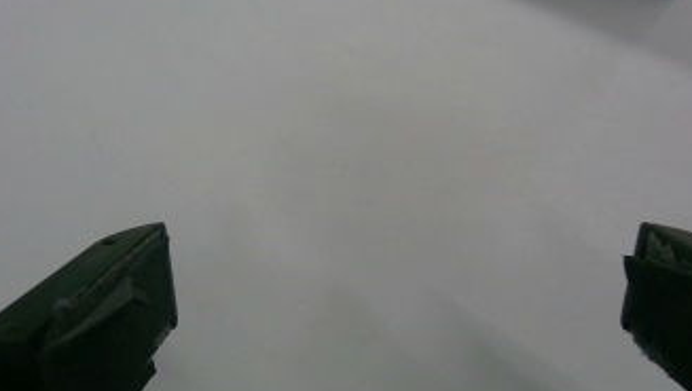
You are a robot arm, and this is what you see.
**Question:** Which object has the greater depth, the spot at pixel (297, 212) or the spot at pixel (623, 354)?
**Answer:** The spot at pixel (297, 212)

**Question:** I'd like the distance from the camera to the spot at pixel (580, 381). (in centimetres) A rough figure will do.
**Answer:** 12 centimeters

**Question:** distance camera the spot at pixel (638, 212)
(in centimetres) A rough figure will do.
**Answer:** 15 centimeters

**Question:** farther from camera: the spot at pixel (616, 341) or the spot at pixel (659, 354)?
**Answer:** The spot at pixel (616, 341)

